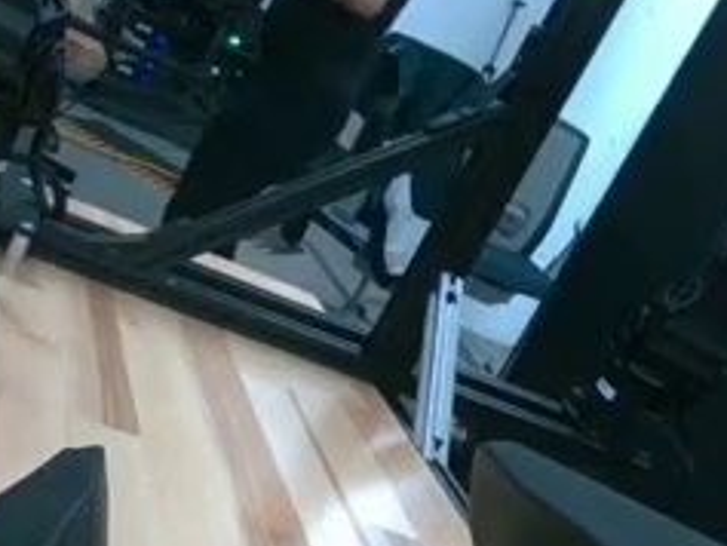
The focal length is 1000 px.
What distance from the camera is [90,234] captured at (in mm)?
731

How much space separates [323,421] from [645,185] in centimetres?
268.2

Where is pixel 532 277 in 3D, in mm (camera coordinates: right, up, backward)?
(586, -21, -3705)

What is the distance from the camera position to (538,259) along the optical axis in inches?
151.24

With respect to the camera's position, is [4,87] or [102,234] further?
[102,234]

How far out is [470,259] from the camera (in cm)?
81.3

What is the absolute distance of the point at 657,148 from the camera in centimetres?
321.1

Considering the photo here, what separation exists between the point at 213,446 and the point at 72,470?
19.32 inches

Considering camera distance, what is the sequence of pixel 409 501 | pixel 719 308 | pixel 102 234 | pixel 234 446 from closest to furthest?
pixel 234 446
pixel 409 501
pixel 102 234
pixel 719 308

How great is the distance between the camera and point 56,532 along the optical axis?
0.078m

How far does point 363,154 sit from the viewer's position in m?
0.764

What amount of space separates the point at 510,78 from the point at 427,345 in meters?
0.210

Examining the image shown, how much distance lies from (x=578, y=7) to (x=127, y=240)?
36.9 cm

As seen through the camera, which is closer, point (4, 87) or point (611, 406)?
point (4, 87)

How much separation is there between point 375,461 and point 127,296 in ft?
0.727

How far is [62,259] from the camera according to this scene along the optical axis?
2.356ft

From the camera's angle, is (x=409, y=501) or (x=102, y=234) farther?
(x=102, y=234)

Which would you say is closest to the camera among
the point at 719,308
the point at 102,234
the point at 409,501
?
the point at 409,501

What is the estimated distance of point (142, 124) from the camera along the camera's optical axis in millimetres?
3529

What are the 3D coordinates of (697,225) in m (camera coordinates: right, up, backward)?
(0.923, 0.129, -2.980)

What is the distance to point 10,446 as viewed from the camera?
459 mm

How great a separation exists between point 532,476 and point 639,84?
4.054 meters

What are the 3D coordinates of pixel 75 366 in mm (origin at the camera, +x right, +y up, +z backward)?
(-173, -56, -575)
